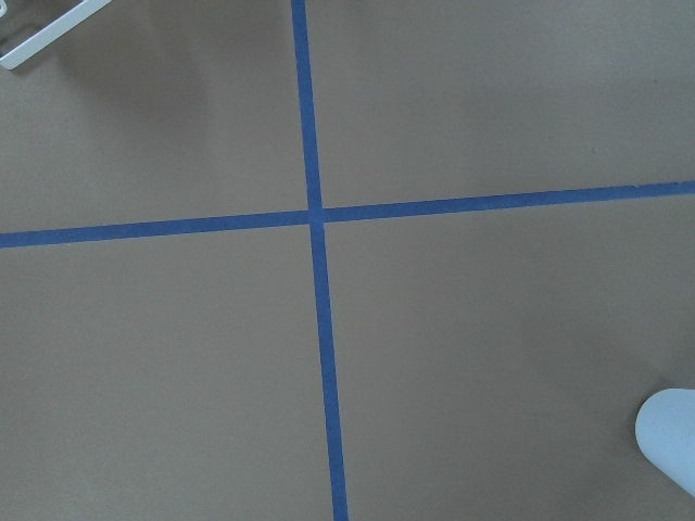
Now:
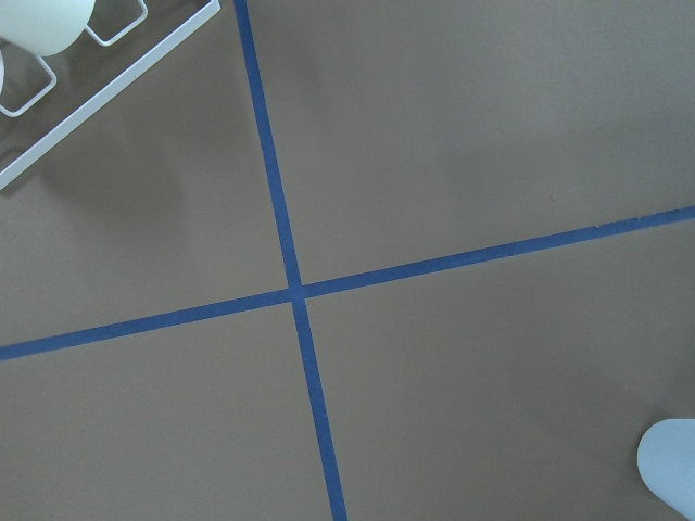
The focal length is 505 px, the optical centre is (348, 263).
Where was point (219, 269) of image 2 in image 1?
[238, 181]
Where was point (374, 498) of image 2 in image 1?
[369, 428]
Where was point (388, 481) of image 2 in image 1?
[385, 414]
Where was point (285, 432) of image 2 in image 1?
[288, 354]
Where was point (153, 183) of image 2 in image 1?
[177, 81]
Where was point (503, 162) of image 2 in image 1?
[549, 105]
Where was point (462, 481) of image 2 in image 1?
[458, 423]
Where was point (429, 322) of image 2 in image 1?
[448, 263]
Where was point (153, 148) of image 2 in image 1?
[180, 42]
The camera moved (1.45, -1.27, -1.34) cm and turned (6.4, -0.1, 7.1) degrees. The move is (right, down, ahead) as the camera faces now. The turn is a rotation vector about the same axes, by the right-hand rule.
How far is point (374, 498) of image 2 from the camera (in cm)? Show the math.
In image 1: (369, 428)
Lens distortion: small
With the camera's turn undone = (369, 428) rotated by (-6.4, 0.1, -7.1) degrees = (396, 489)
Disparity in x = 396 − 374 = 22 px
Pixels from centre = 396 − 348 = 48 px
Depth = (focal length × move right − pixels from centre × move ahead) ÷ disparity = (505 × 1.45 − 48 × (-1.34)) ÷ 22 = (732.25 − (-64.32)) ÷ 22 = 796.57 ÷ 22 = 36.2 cm
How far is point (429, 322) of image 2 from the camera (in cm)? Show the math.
In image 1: (448, 263)
Lens distortion: small
With the camera's turn undone = (448, 263) rotated by (-6.4, 0.1, -7.1) degrees = (452, 307)
Disparity in x = 452 − 429 = 23 px
Pixels from centre = 452 − 348 = 104 px
Depth = (focal length × move right − pixels from centre × move ahead) ÷ disparity = (505 × 1.45 − 104 × (-1.34)) ÷ 23 = (732.25 − (-139.36)) ÷ 23 = 871.61 ÷ 23 = 37.9 cm
